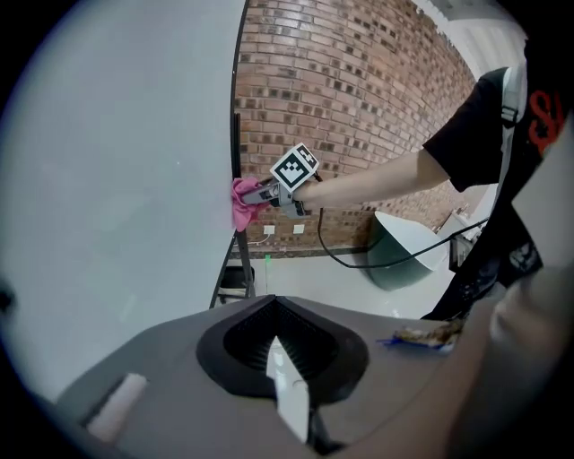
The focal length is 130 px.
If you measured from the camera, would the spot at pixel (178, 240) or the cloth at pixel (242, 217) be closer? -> The nearer one is the spot at pixel (178, 240).
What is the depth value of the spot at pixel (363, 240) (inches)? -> Estimated at 54.6 inches.
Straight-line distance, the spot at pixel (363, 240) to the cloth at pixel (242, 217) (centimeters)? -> Around 141.1 centimeters, point to point.
